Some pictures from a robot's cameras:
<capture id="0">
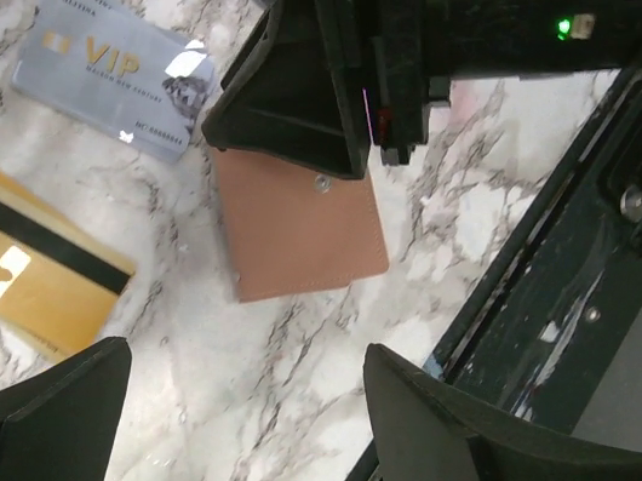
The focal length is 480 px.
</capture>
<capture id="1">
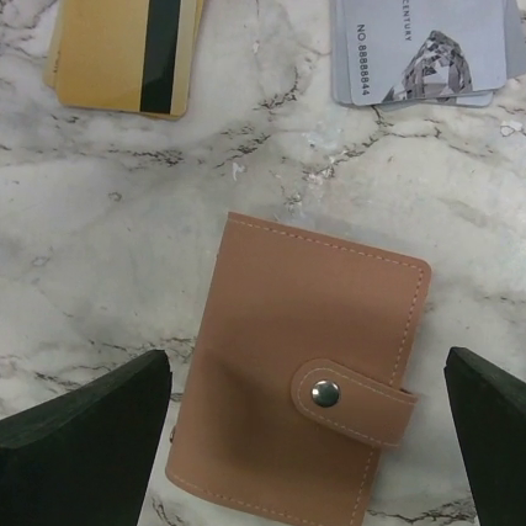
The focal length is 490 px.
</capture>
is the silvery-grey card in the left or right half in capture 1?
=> right
